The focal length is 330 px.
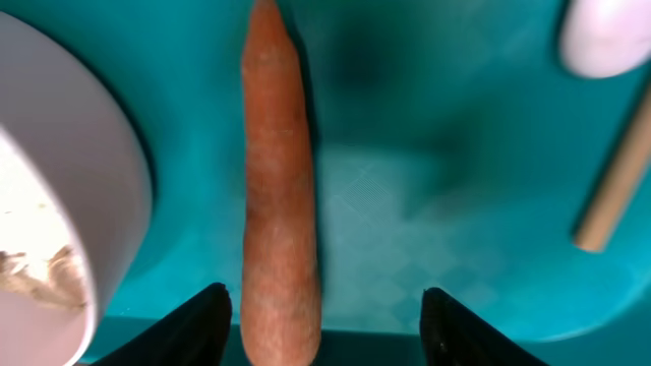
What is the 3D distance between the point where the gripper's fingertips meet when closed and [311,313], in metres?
0.020

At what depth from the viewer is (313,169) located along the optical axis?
10.9 cm

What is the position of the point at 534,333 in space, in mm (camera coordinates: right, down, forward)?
(84, 60, 131)

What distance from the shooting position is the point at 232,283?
0.138 m

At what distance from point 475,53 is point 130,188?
0.104 m

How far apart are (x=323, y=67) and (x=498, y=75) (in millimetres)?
48

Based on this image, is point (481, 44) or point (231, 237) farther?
point (231, 237)

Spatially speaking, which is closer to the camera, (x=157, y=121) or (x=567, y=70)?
(x=567, y=70)

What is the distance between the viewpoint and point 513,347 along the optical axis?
6.1 centimetres

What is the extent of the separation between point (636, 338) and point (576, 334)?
0.057 ft

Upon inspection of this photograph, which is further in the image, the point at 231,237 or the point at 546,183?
the point at 231,237

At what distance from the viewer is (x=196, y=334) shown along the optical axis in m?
0.073

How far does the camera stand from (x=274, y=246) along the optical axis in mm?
98

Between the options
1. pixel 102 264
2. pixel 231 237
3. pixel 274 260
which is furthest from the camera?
pixel 231 237

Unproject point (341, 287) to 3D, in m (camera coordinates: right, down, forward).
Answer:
(0.006, 0.041, 0.131)

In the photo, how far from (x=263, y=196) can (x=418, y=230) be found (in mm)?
56

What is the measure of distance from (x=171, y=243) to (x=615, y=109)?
154mm

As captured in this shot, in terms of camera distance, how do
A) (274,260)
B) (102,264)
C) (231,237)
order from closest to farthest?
(102,264)
(274,260)
(231,237)

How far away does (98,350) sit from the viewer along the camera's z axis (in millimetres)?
151

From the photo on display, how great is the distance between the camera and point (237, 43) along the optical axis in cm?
9.3

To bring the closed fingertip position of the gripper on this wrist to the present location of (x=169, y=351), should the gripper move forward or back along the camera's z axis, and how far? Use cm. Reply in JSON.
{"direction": "back", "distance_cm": 3.4}

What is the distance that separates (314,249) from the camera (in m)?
0.108

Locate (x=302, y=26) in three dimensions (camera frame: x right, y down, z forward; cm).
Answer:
(-0.7, -4.3, 8.9)

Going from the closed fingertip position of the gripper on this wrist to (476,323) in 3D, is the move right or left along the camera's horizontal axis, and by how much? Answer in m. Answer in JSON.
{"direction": "right", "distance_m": 0.033}

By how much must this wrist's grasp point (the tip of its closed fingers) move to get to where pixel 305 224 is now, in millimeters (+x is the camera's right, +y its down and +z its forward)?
(-5, -22, 4)

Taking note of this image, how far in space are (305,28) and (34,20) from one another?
3.16 inches

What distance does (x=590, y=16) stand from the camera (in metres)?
0.076
